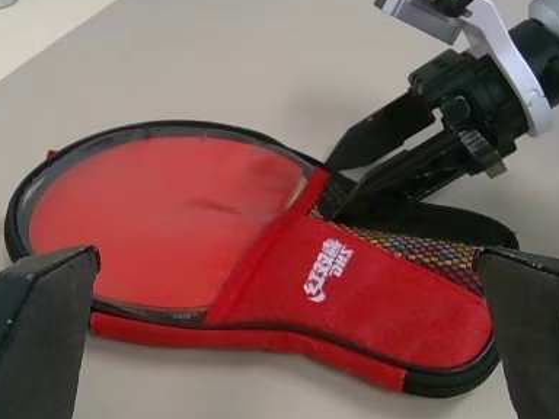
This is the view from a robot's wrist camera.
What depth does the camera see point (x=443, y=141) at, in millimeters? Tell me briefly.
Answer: Along the camera's viewing axis, point (x=443, y=141) is 291 millimeters out.
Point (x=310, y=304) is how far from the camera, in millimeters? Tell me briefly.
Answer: Point (x=310, y=304) lies at roughly 264 millimeters from the camera.
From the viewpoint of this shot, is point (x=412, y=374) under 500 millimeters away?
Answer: Yes
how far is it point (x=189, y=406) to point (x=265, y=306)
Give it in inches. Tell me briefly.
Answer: Taking depth into account, point (x=189, y=406) and point (x=265, y=306) are 2.2 inches apart.
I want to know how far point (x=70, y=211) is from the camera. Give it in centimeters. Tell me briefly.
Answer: Looking through the camera, point (x=70, y=211) is about 32.6 centimeters away.
